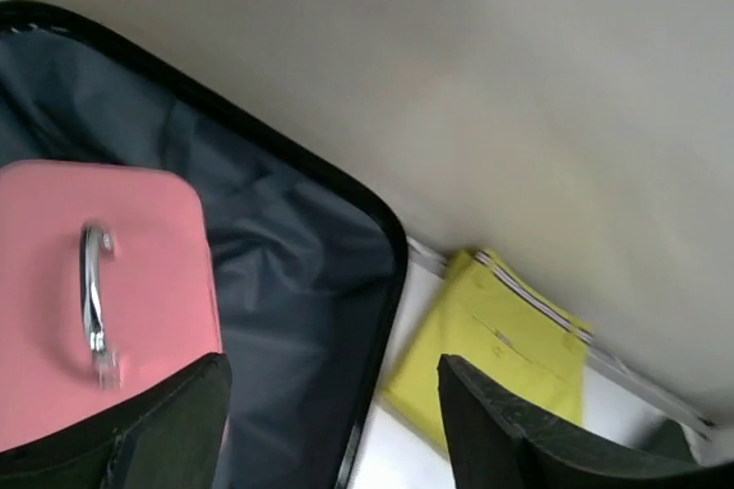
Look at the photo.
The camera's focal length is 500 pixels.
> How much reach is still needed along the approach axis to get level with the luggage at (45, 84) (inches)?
roughly 13.6 in
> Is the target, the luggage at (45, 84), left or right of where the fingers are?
left
